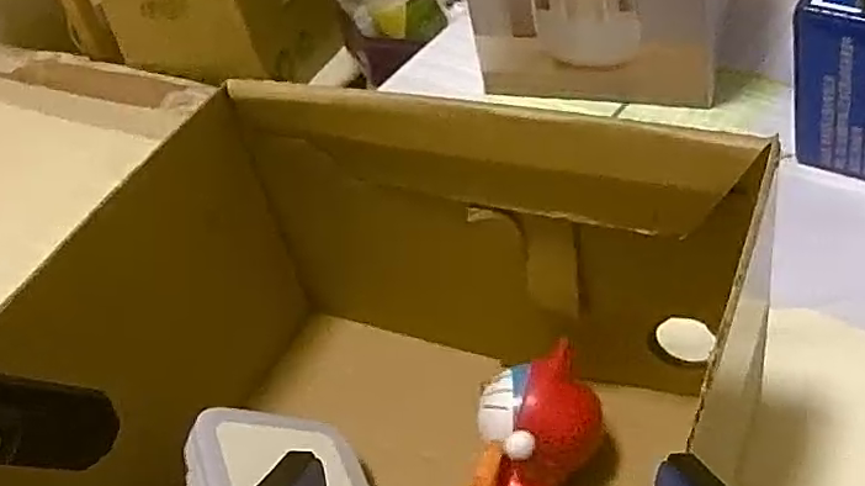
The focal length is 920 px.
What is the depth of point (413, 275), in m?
0.374
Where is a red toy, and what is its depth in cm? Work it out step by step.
Location: (537, 415)
Endpoints: (481, 433), (597, 451)
Span in pixels = √((597 − 481)² + (451 − 433)²) = 117 px
Physical span ≈ 4.1 cm
Distance = focal length × physical span / span in pixels = 920 × 4.1 / 117 = 32.2 cm
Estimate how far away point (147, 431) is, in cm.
33.4
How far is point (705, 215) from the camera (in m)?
0.285
